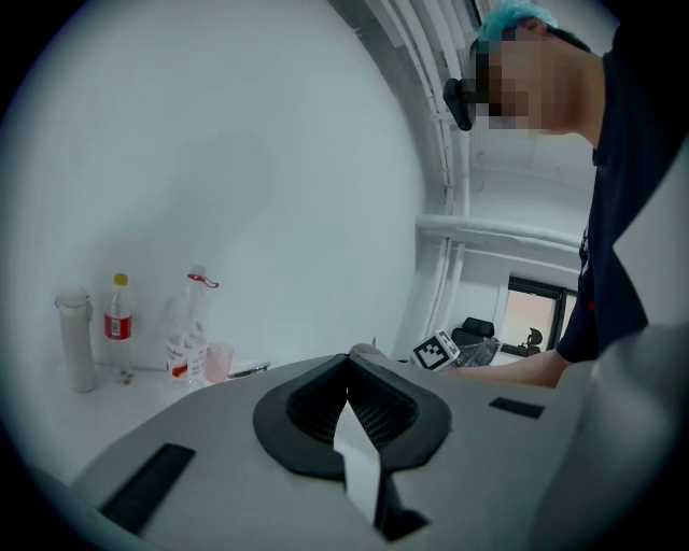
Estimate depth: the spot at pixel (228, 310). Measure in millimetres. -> 410 millimetres
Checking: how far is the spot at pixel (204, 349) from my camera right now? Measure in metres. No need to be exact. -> 0.28 metres
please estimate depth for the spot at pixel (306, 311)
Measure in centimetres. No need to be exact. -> 67 centimetres
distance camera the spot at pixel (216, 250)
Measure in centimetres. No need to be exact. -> 36 centimetres
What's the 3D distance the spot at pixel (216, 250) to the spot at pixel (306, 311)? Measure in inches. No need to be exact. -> 17 inches
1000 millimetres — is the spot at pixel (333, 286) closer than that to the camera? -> yes
